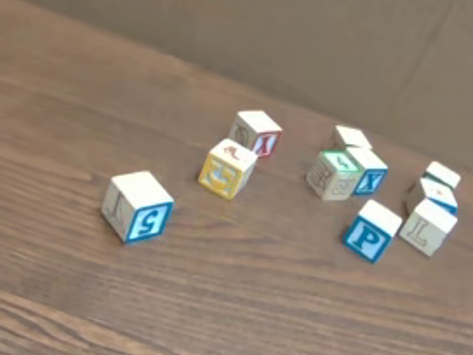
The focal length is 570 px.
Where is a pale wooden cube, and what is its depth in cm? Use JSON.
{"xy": [138, 206], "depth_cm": 34.1}
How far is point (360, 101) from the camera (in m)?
0.63
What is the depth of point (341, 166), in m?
0.47
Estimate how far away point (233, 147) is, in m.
0.43
